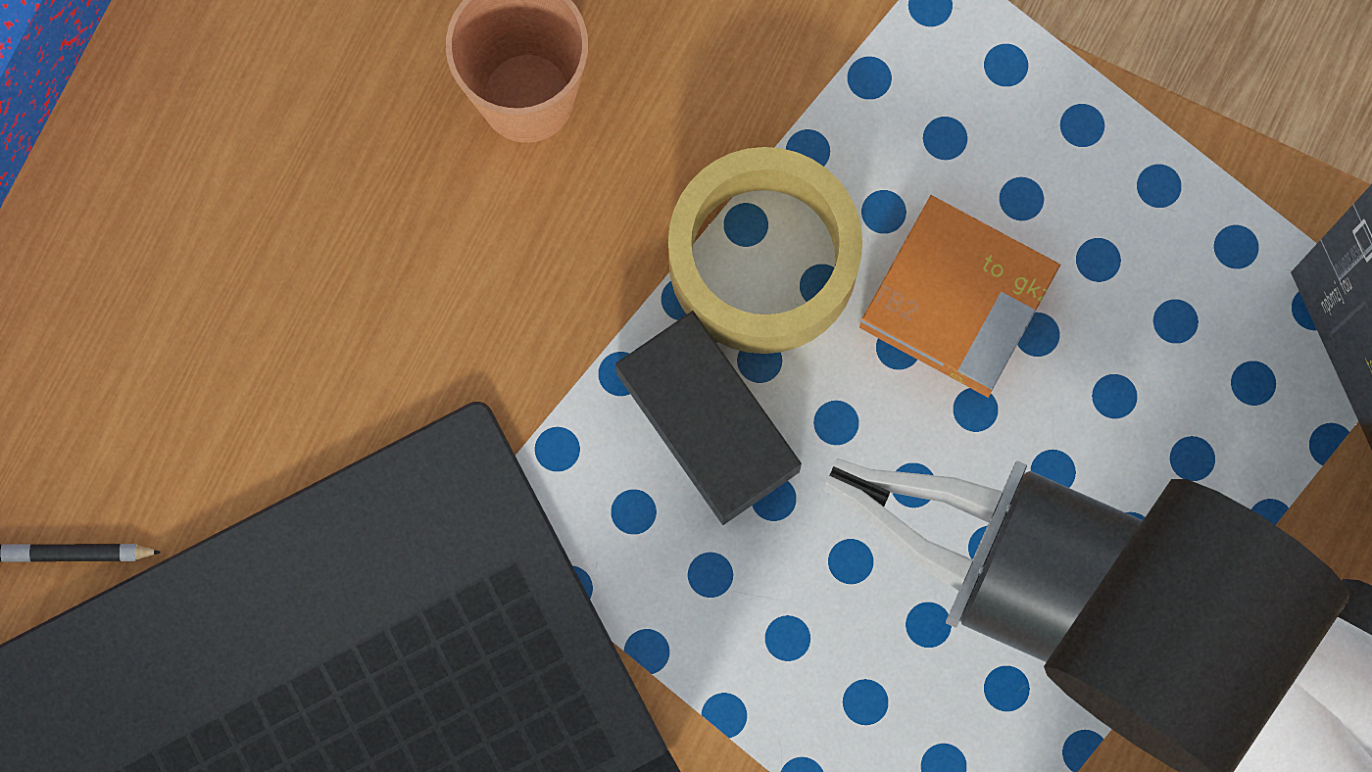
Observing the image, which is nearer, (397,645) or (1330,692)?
(1330,692)

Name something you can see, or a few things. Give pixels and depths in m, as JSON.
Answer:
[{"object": "box", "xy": [958, 296], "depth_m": 1.682}, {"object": "block", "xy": [708, 417], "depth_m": 1.661}]

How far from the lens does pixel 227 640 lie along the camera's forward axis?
1668mm

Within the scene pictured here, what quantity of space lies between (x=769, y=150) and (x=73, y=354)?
380 millimetres

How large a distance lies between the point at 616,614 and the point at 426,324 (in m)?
0.18

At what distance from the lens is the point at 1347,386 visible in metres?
1.69

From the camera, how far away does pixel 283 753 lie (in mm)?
1658

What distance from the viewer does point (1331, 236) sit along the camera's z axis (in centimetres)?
160.7

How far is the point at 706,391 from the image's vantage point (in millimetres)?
1664

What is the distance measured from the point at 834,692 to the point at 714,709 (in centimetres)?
6.2

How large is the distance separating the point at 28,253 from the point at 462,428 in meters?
0.25

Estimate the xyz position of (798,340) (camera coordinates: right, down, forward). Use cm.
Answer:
(5.8, -2.4, 168.2)

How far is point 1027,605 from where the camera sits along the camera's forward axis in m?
1.53

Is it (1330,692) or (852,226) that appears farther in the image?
(852,226)

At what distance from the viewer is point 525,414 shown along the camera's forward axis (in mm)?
1699

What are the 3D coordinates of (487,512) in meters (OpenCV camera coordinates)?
(-0.102, 0.066, 1.678)

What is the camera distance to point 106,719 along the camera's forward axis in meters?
1.66

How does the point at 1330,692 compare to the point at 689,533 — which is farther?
the point at 689,533
